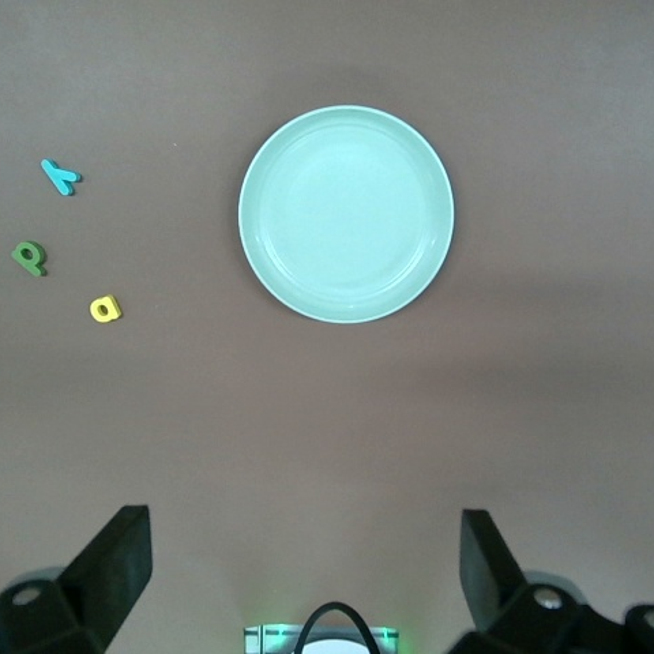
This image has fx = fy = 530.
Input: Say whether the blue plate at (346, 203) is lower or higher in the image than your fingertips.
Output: The blue plate at (346, 203) is higher in the image.
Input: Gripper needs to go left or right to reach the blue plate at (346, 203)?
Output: For alignment with the blue plate at (346, 203), the direction of travel is right.
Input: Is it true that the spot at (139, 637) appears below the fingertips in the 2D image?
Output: Yes.
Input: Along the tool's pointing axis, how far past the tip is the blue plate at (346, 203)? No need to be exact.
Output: The along-axis distance from the fingertips to the blue plate at (346, 203) works out to 0.36 meters.
